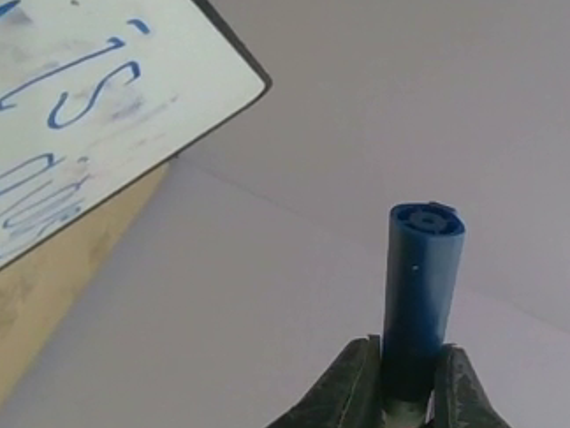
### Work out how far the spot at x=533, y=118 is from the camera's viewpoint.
0.70 m

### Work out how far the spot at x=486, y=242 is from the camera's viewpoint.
0.90 m

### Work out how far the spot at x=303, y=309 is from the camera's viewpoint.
0.98 m

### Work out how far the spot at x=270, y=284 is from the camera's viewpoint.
0.99 m

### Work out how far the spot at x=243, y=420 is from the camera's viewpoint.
0.90 m

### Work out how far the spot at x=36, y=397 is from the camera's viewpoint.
0.90 m

